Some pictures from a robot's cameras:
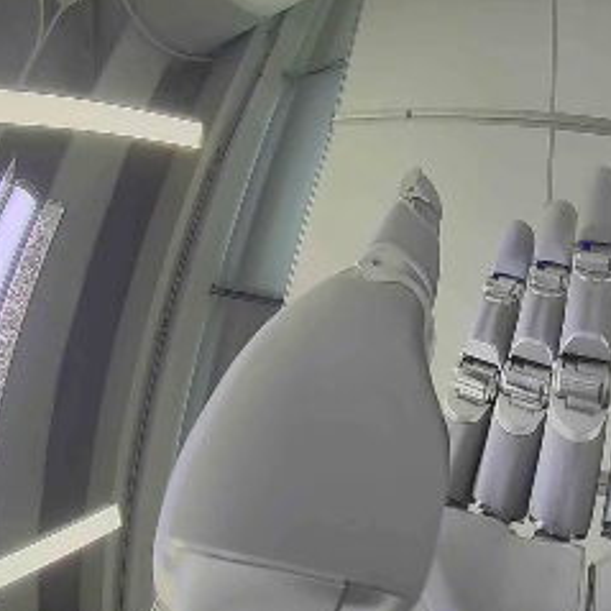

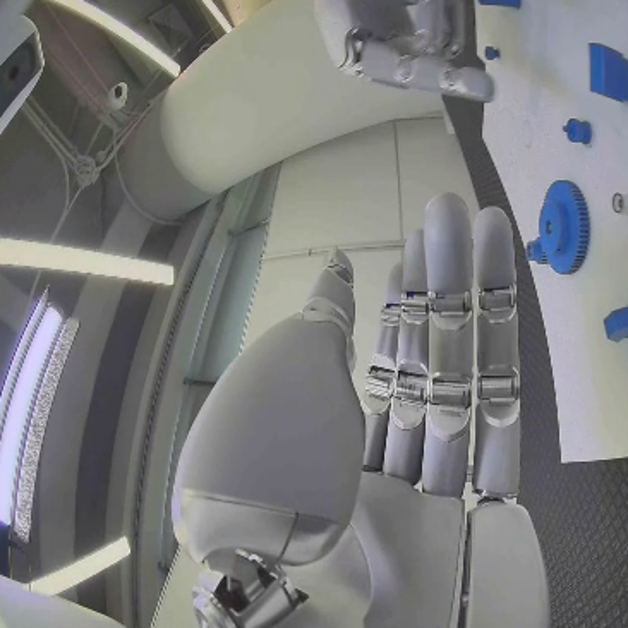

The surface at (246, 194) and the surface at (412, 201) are 1.84 m apart.
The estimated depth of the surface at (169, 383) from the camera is 1.68 m.
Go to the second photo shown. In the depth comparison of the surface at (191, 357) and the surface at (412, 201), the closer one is the surface at (412, 201).
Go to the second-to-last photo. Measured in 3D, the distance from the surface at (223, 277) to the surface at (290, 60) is 1.20 m.
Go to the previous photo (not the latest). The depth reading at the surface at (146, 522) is 1.89 m.
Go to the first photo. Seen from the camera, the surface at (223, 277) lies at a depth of 2.17 m.
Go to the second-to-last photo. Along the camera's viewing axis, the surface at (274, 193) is 2.01 m out.
